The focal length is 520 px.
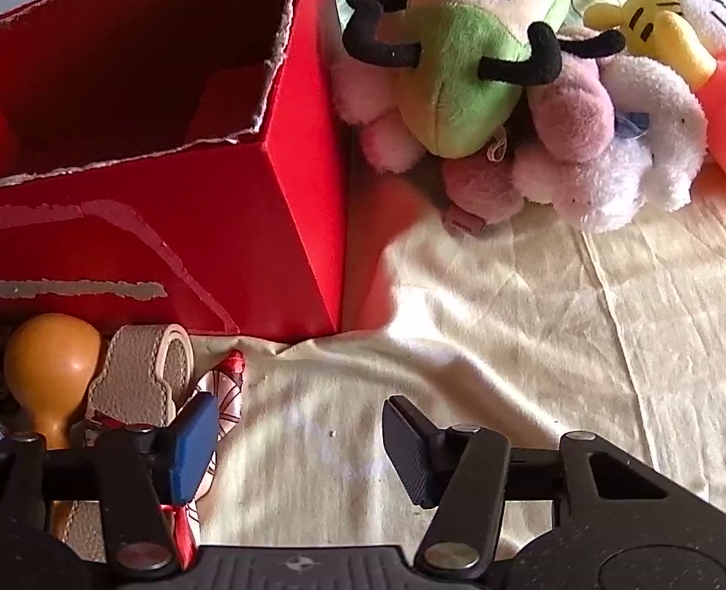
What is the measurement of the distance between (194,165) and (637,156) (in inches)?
7.65

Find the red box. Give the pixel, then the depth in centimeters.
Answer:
(131, 239), 18.1 centimeters

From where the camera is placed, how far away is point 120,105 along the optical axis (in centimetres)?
34.4

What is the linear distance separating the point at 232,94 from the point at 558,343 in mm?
228

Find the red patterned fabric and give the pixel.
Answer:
(228, 387)

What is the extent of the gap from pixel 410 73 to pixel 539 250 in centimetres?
11.1

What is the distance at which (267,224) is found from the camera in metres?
0.174

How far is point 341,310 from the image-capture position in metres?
0.254

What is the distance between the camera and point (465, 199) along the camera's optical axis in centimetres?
25.5

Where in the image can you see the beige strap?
(145, 373)

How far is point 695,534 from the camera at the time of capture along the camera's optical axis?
0.057m

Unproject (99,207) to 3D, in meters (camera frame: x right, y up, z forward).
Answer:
(-0.091, 0.030, 0.165)

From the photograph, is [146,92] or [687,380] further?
[146,92]

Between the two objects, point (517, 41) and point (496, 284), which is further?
point (496, 284)

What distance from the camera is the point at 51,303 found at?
227mm

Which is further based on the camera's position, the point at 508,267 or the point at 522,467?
the point at 508,267

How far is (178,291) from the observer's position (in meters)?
0.214

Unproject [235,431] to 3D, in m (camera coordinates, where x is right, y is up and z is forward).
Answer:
(-0.058, -0.063, 0.232)

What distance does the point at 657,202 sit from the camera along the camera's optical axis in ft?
0.713

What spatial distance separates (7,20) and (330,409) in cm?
33.7
